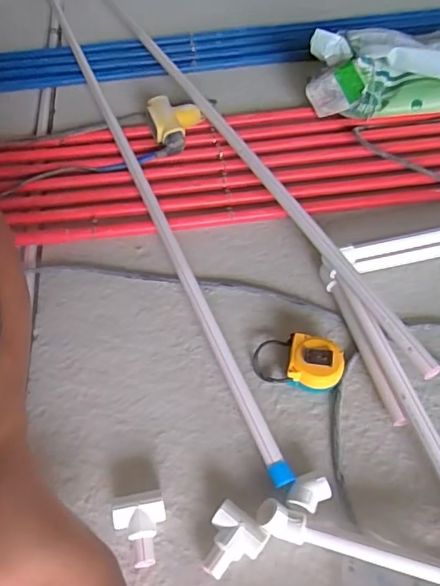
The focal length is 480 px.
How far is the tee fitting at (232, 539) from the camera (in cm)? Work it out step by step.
Endpoints: (251, 518), (206, 572)
Actual size ≈ 7.0 cm
Size in pixels = √((251 - 206)² + (572 - 518)²) = 70 px
Depth = focal length · actual size / size in pixels = 480 · 7.0 / 70 = 48.0 cm
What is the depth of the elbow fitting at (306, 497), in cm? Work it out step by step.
Endpoints: (286, 496), (332, 496)
Actual size ≈ 4.7 cm
Size in pixels = 332 - 286 = 46 px
Depth = focal length · actual size / size in pixels = 480 · 4.7 / 46 = 49.0 cm
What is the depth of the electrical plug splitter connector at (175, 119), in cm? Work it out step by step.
Endpoints: (155, 136), (203, 116)
Actual size ≈ 9.4 cm
Size in pixels = √((203 - 155)² + (136 - 116)²) = 52 px
Depth = focal length · actual size / size in pixels = 480 · 9.4 / 52 = 86.8 cm
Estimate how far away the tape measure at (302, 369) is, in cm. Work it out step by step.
Endpoints: (253, 353), (344, 372)
Actual size ≈ 11.4 cm
Size in pixels = √((344 - 253)² + (372 - 353)²) = 93 px
Depth = focal length · actual size / size in pixels = 480 · 11.4 / 93 = 58.8 cm
